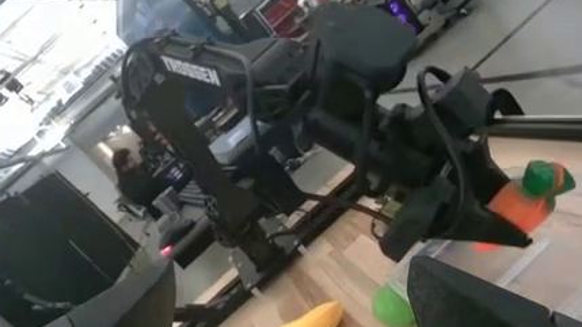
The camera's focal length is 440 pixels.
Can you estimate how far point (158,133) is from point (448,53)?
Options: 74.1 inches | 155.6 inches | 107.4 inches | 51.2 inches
155.6 inches
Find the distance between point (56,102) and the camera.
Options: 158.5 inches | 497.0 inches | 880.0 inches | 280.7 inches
158.5 inches
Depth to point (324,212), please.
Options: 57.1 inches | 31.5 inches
31.5 inches
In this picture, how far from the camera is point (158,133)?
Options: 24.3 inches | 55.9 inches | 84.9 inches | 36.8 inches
24.3 inches
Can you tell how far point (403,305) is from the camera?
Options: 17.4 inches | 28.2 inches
17.4 inches
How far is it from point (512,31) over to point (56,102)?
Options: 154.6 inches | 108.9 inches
154.6 inches
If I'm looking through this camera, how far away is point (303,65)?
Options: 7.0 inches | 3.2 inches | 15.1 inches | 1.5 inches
15.1 inches
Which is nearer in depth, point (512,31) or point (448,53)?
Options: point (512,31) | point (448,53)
point (512,31)
